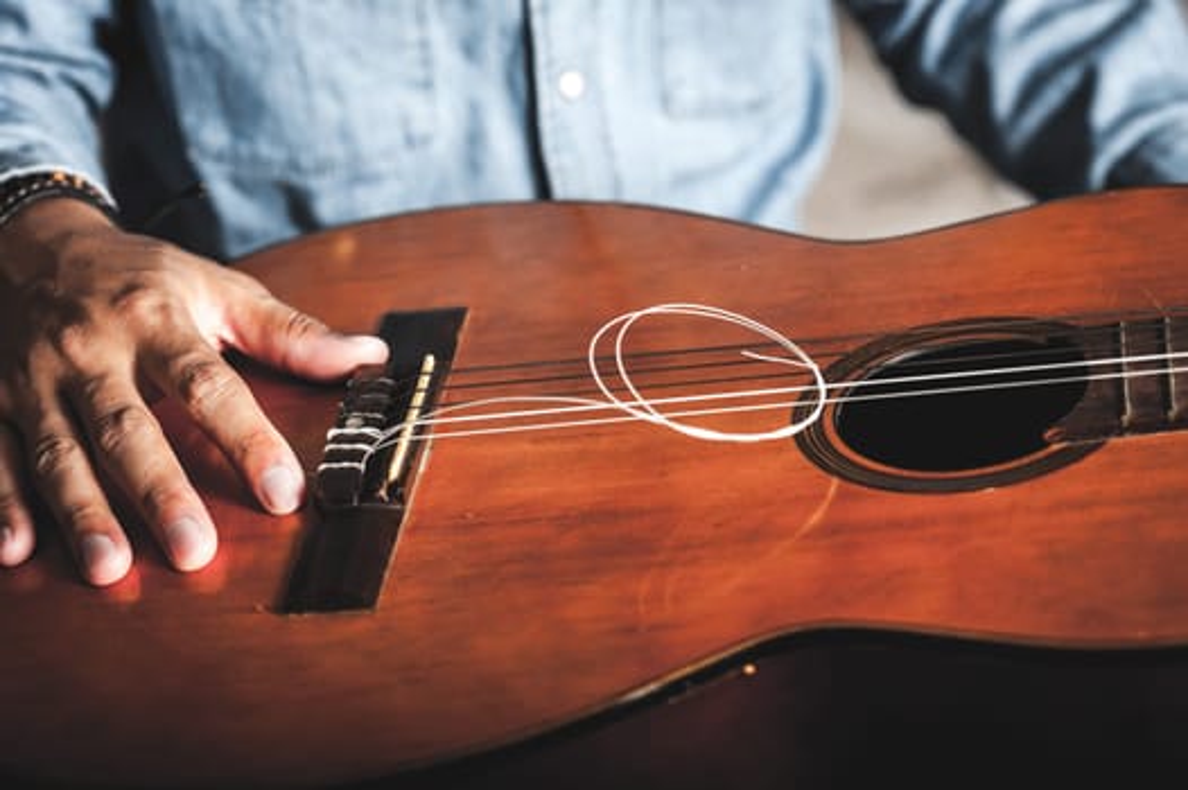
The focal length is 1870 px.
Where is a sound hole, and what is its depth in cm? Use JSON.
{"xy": [963, 405], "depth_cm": 63.4}
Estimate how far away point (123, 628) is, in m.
0.550
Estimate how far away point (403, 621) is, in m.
0.541
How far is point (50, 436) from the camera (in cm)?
60.7
